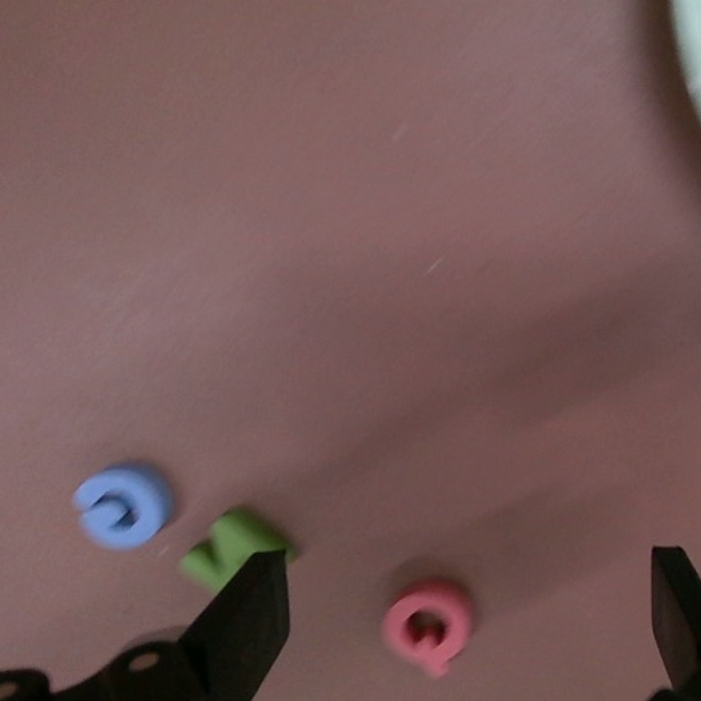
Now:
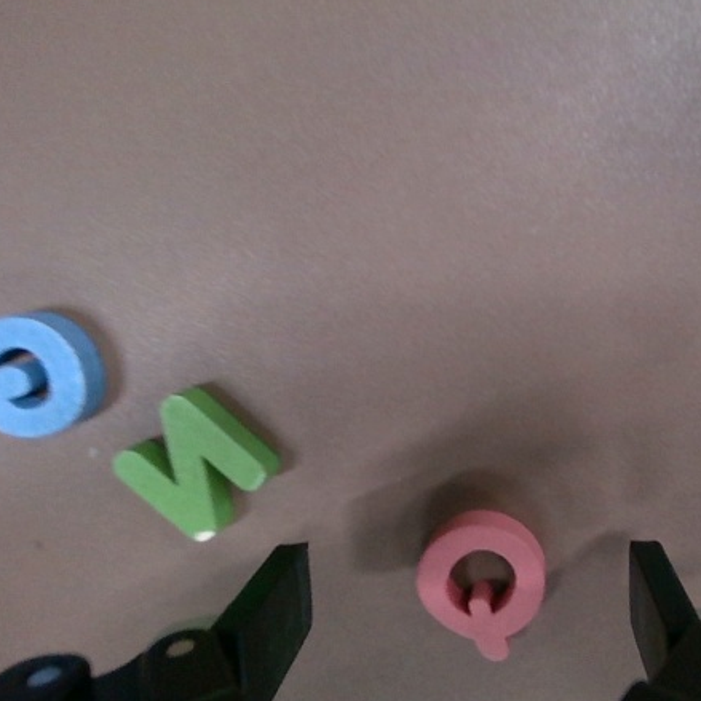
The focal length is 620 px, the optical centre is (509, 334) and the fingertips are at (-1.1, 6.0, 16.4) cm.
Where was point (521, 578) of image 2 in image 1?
[455, 623]
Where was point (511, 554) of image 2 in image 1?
[449, 608]
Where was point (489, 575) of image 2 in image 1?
[435, 621]
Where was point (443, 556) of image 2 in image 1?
[401, 612]
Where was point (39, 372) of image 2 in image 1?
[125, 505]
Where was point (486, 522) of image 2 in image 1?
[433, 588]
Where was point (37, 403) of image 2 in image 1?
[126, 525]
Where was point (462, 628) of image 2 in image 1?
[411, 658]
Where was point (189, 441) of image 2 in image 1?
[232, 544]
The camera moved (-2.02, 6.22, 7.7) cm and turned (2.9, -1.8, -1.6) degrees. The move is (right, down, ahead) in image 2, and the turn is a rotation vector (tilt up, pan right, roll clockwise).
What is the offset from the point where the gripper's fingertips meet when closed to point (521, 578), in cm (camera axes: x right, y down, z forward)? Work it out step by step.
Same point in image 1: (455, 623)
Lens distortion: small
Corrected for the turn = (455, 623) rotated by (-2.9, 1.8, 1.6) degrees = (465, 660)
Shift in y = 660 - 578 = 82 px
Pixels from centre = 660 - 334 = 326 px
Depth = (focal length * move down - pixels from centre * move ahead) / shift = (620 * 6.22 - 326 * 7.7) / 82 = (3856.4 - 2510.2) / 82 = 1346.2 / 82 = 16.4 cm
Right of the camera = (x - centre x) * depth / focal length = (521 - 509) * 16.4 / 620 = 0.3 cm
Down from the camera = (y - centre y) * depth / focal length = (578 - 334) * 16.4 / 620 = 6.5 cm
Offset = (right, down, depth) - fingertips = (0.3, 6.5, 16.4) - (-1.1, 6.0, 16.4) = (1.4, 0.5, 0.0) cm
Between the fingers? yes
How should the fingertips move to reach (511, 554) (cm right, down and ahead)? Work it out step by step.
Same point in image 1: (449, 608)
Lens distortion: small
Corrected for the turn = (449, 608) rotated by (-2.9, 1.8, 1.6) degrees = (459, 644)
Shift in y = 644 - 554 = 90 px
Pixels from centre = 644 - 334 = 310 px
Depth = (focal length * move down - pixels from centre * move ahead) / shift = (620 * 6.22 - 310 * 7.7) / 90 = (3856.4 - 2387) / 90 = 1469.4 / 90 = 16.3 cm
Right of the camera = (x - centre x) * depth / focal length = (511 - 509) * 16.3 / 620 = 0.1 cm
Down from the camera = (y - centre y) * depth / focal length = (554 - 334) * 16.3 / 620 = 5.8 cm
Offset = (right, down, depth) - fingertips = (0.1, 5.8, 16.3) - (-1.1, 6.0, 16.4) = (1.2, -0.2, -0.1) cm
Between the fingers? yes
